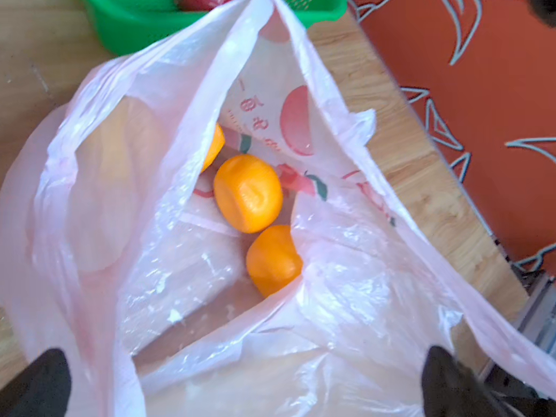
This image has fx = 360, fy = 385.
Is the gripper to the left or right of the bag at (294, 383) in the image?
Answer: left
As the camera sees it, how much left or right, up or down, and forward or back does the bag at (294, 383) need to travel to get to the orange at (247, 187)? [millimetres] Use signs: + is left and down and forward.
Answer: (36, -142, 63)
